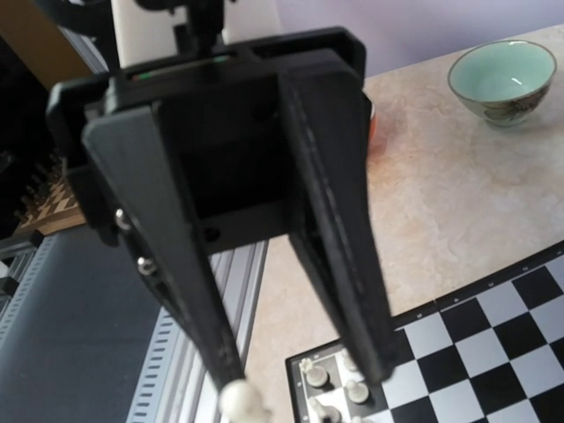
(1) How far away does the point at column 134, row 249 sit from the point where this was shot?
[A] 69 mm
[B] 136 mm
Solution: B
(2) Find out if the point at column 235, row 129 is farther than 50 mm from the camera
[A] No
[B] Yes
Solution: B
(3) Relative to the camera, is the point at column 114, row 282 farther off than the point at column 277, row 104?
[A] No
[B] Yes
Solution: B
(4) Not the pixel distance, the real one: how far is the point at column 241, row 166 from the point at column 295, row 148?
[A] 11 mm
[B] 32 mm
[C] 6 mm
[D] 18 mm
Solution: B
